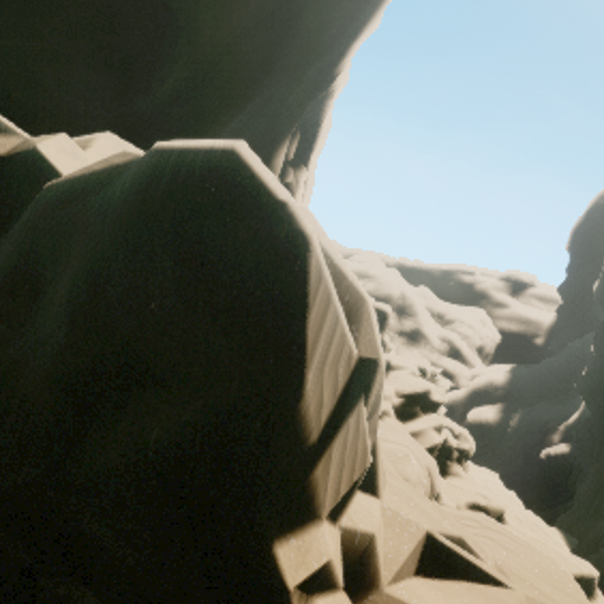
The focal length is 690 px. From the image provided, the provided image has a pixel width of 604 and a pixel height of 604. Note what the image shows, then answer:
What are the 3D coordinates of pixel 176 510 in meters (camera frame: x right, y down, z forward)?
(-0.47, 0.81, 2.70)

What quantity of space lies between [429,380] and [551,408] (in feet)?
210

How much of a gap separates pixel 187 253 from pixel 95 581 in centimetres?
206

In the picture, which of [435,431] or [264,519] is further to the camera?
[435,431]

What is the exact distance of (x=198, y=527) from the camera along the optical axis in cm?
279

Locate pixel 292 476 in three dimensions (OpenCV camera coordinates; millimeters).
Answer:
(-27, 670, 2638)

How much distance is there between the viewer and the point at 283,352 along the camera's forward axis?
2.39 meters

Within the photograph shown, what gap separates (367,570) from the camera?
380cm

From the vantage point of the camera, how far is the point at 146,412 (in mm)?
2591

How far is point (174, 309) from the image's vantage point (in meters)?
2.56

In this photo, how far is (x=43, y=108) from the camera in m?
20.6

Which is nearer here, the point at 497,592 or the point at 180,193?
the point at 180,193

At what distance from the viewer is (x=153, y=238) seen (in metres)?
2.63

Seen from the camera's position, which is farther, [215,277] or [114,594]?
[114,594]

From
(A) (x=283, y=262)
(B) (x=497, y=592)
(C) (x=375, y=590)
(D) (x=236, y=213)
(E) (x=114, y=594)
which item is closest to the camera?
(A) (x=283, y=262)

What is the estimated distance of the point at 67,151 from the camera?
5.18 meters

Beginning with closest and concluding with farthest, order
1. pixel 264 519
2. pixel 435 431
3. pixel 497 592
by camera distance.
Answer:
pixel 264 519, pixel 497 592, pixel 435 431

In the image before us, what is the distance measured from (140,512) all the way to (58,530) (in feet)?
2.92

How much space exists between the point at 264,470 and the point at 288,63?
2163 centimetres

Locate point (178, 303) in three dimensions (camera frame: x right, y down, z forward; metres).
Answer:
(-0.44, 0.01, 2.54)

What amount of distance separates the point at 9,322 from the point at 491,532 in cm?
428

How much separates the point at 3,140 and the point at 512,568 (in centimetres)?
497

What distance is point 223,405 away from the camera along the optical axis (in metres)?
2.53
